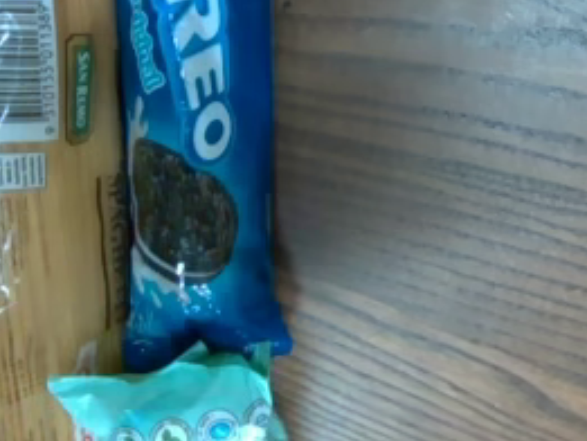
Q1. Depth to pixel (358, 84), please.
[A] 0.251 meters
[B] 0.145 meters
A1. A

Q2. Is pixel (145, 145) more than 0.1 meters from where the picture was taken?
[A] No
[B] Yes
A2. B

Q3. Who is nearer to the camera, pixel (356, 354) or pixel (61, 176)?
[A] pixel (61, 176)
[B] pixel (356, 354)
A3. A

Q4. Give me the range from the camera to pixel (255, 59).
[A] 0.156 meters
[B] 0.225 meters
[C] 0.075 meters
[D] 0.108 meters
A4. B

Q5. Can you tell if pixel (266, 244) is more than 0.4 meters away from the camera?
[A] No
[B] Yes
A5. A

